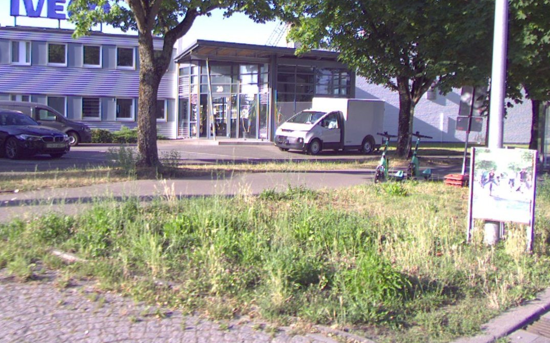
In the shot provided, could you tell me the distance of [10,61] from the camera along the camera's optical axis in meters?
25.2

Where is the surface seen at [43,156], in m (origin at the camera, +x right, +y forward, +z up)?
(-6.99, 14.60, 0.40)

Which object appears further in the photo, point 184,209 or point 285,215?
point 285,215

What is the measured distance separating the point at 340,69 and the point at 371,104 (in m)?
4.35

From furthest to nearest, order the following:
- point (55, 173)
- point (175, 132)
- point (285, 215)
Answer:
point (175, 132) > point (55, 173) > point (285, 215)

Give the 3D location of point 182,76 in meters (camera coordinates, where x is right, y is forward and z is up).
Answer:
(-5.42, 29.39, 5.38)

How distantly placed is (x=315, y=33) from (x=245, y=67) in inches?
274

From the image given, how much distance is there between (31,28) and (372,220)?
24099 millimetres

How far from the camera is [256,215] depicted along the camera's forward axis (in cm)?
708

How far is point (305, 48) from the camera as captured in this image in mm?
25864

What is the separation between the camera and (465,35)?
1031 cm

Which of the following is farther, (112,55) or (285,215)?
(112,55)

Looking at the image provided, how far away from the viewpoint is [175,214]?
6.82 meters

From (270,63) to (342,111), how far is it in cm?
523

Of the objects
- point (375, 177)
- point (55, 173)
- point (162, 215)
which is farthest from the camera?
point (375, 177)

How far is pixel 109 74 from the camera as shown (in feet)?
89.7

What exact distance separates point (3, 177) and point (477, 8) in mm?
9510

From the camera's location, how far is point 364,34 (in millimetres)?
17707

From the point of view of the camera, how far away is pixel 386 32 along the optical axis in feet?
62.1

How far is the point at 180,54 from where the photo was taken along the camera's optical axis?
89.2 feet

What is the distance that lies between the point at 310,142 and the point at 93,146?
29.3 ft

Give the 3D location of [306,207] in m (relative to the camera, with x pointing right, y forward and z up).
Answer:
(0.46, 8.06, -0.53)

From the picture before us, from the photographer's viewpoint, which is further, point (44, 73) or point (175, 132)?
point (175, 132)
